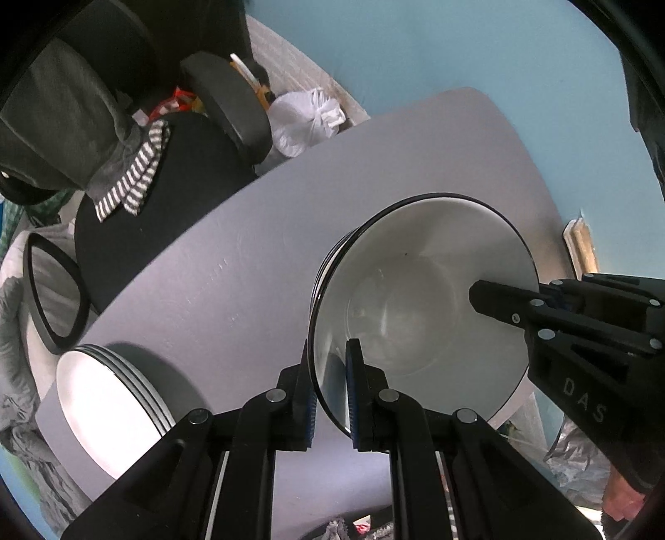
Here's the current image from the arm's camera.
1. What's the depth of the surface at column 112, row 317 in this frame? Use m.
0.188 metres
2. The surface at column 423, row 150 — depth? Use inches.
8.5 inches
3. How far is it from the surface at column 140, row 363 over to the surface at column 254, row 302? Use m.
0.143 metres
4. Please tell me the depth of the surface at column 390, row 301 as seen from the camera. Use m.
0.133 metres
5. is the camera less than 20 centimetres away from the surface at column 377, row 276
yes
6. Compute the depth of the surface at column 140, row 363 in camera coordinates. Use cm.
19.2 centimetres
